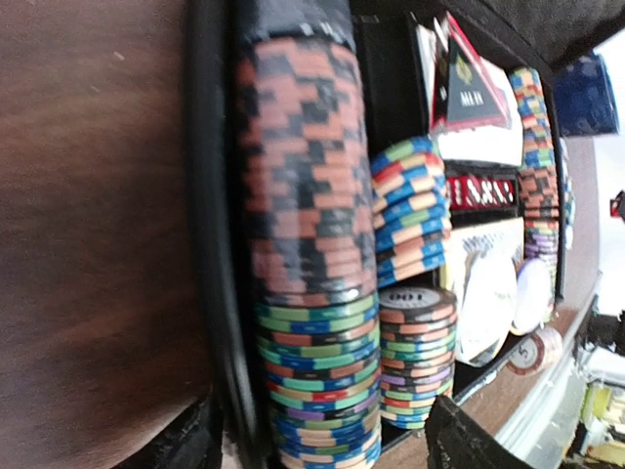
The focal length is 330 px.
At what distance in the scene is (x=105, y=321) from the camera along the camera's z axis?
0.088 meters

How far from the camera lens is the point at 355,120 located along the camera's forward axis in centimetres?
8.5

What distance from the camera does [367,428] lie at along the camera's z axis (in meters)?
0.093

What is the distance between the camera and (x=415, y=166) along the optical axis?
10.6 centimetres

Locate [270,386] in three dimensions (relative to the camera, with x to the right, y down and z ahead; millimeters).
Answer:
(-15, 41, 89)

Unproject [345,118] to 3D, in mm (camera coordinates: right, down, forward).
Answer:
(6, -33, 82)

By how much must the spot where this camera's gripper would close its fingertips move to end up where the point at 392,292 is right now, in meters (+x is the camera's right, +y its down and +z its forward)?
(0.025, -0.035, 0.026)

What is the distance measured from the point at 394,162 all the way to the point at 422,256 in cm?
3.3

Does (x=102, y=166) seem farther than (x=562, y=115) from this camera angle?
No

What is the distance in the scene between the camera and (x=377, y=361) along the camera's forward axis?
0.096 meters

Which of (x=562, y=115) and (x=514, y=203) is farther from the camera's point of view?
(x=562, y=115)

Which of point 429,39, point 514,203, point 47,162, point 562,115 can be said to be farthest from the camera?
point 562,115

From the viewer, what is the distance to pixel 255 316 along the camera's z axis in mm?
88

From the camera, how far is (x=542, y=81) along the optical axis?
0.651ft

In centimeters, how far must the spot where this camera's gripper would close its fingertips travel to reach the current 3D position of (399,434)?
4.3

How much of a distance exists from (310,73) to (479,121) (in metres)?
0.102

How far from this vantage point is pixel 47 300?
0.251 feet

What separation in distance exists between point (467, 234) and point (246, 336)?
0.111 meters

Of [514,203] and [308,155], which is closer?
[308,155]

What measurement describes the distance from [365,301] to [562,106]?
0.318m

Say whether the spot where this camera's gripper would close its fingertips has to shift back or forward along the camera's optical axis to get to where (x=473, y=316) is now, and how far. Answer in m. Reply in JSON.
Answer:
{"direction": "forward", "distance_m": 0.049}

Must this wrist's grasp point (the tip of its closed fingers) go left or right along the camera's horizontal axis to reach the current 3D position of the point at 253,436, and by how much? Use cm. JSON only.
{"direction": "left", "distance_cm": 2.2}

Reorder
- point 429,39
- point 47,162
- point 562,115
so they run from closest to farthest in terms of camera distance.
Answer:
point 47,162
point 429,39
point 562,115

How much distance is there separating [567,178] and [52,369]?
0.483 metres

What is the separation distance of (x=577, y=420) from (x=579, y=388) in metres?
0.252

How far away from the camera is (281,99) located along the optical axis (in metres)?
0.077

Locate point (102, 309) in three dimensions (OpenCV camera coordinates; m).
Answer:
(-0.069, 0.021, 0.087)
